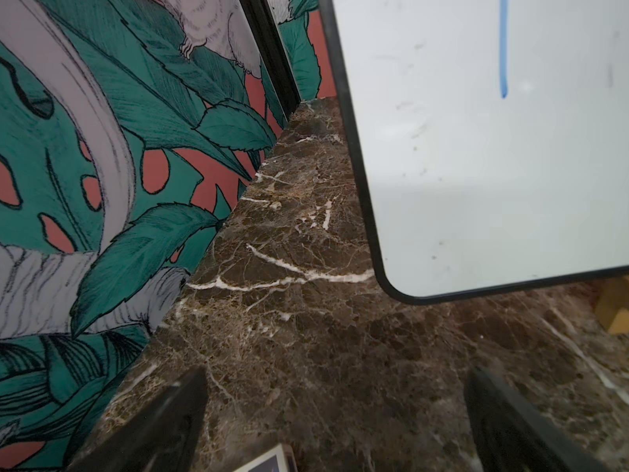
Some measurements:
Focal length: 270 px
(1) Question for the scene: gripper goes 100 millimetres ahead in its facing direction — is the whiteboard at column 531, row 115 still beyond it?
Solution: no
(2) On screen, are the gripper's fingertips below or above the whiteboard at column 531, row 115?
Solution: below
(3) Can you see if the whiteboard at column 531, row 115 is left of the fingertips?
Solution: no
